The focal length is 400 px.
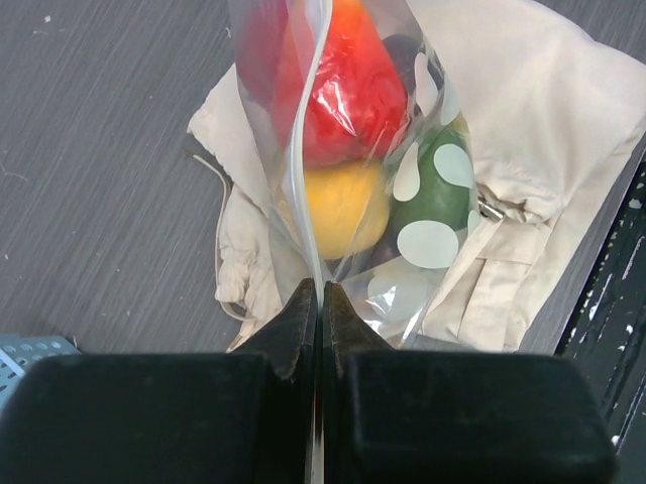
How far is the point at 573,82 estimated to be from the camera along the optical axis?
12.19 inches

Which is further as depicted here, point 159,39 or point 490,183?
point 159,39

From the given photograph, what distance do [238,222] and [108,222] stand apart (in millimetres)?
155

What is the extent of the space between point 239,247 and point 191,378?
0.289m

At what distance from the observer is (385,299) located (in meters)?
0.181

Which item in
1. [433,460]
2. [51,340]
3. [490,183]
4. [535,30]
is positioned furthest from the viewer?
[51,340]

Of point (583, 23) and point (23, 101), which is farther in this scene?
point (23, 101)

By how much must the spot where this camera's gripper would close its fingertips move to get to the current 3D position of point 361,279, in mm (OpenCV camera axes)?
(20, 0, 35)

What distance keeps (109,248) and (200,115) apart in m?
0.155

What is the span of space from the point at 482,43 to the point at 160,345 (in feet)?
1.259

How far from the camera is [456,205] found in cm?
19.3

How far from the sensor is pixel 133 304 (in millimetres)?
368

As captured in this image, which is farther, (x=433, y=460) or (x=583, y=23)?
(x=583, y=23)

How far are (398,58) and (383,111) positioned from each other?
3.3 centimetres

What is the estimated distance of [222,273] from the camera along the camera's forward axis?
327 mm

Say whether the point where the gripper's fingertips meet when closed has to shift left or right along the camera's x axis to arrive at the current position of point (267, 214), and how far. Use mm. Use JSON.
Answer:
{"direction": "left", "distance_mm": 41}

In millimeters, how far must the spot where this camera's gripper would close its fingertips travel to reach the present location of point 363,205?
55

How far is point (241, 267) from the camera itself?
0.321m

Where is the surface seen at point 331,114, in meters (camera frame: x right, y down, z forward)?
(0.004, -0.055, 0.166)

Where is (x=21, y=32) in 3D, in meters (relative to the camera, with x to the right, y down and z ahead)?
(-0.330, -0.232, 0.431)

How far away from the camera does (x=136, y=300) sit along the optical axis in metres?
0.368

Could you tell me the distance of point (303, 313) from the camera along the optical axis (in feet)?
0.354

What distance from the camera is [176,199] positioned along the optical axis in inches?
14.85

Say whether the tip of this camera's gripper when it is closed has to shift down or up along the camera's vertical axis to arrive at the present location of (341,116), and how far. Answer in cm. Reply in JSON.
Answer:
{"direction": "up", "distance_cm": 7.1}

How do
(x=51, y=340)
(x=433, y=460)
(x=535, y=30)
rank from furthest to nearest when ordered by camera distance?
1. (x=51, y=340)
2. (x=535, y=30)
3. (x=433, y=460)

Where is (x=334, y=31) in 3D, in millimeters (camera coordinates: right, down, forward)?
(5, -90, 167)

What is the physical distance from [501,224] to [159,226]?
302 mm
